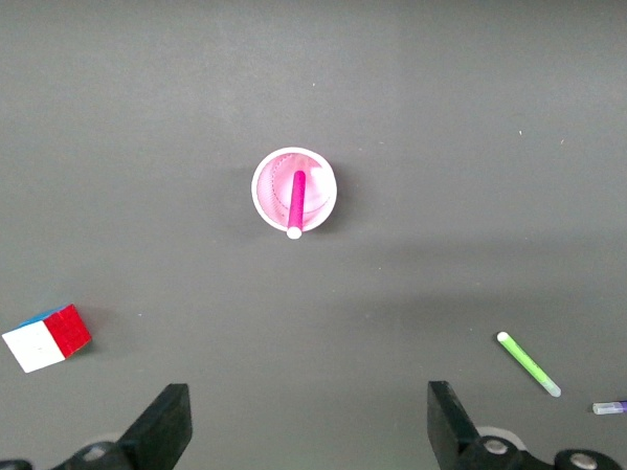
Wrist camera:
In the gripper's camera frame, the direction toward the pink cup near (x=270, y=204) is up.
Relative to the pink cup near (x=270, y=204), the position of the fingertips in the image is lower.
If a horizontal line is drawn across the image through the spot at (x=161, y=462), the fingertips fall above it.
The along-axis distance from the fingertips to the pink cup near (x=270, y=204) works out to 32.6 centimetres.
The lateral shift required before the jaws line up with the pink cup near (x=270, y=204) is 6.8 centimetres to the left.
